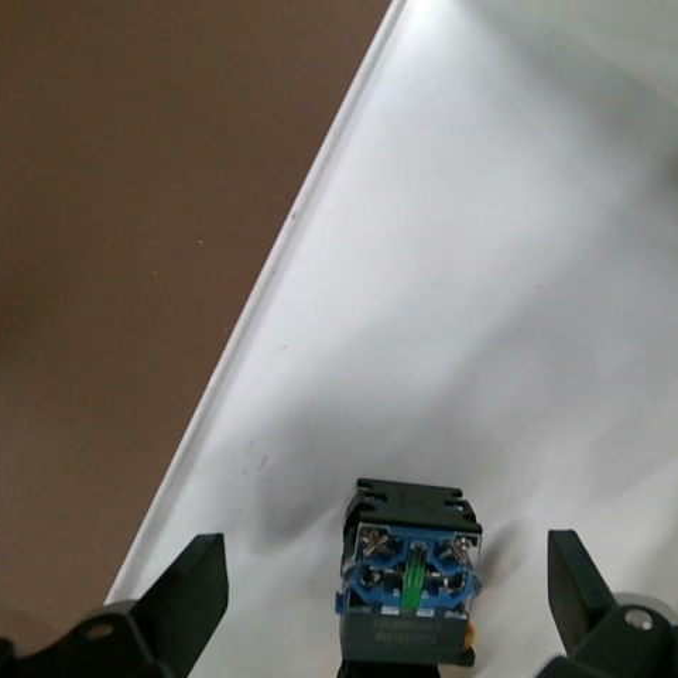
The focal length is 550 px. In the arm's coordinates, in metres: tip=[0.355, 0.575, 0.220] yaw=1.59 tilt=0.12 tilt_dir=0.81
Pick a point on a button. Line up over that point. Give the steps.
Button: pixel (411, 588)
Where the gripper would land: (387, 540)
Error right in the image ~ 0.006 m
Error up in the image ~ 0.000 m
Image right, in the arm's axes = (cos(yaw), sin(yaw)) = (cos(1.59), sin(1.59)) = (-0.019, 1.000)
Image up, in the arm's axes = (-sin(yaw), cos(yaw)) = (-1.000, -0.019)
Move = error right * image right + error up * image up = 0.006 * (-0.019, 1.000) + 0.000 * (-1.000, -0.019) = (0.000, 0.006) m
Goal = tip + move = (0.355, 0.575) + (0.000, 0.006) = (0.355, 0.581) m
Distance to move = sqrt(0.000**2 + 0.006**2) = 0.006 m
Lined up before moving (within 0.02 m)? 0.006 < 0.02, so yes
